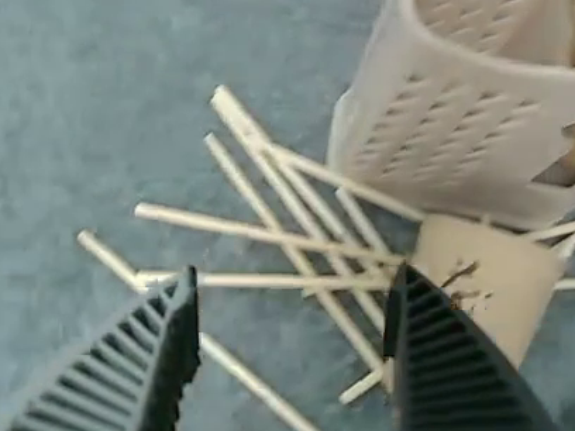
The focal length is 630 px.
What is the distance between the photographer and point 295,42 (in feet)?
1.253

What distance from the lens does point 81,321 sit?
32.4cm

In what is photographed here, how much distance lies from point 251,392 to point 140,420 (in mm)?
240

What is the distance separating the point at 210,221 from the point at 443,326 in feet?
0.808

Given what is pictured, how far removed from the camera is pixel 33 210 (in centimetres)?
33.9

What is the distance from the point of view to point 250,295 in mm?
335

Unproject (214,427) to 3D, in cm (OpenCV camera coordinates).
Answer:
(-3.6, 10.5, 31.6)

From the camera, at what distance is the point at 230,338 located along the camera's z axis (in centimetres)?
32.8

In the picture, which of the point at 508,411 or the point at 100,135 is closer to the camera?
the point at 508,411

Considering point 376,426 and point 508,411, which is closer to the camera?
point 508,411

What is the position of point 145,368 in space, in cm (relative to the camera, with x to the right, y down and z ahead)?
(-2.2, 2.4, 10.1)

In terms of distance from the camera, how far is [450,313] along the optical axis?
0.112 metres

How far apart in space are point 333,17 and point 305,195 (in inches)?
4.64

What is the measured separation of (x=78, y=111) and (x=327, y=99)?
14.4 centimetres

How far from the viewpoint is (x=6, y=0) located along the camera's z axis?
14.80 inches

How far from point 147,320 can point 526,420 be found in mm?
63

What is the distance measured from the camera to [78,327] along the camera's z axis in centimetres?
32.3

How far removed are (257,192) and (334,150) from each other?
4.9 cm

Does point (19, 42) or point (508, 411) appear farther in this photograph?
point (19, 42)

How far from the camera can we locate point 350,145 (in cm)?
33.1

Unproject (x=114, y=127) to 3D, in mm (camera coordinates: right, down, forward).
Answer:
(-98, -50, 357)
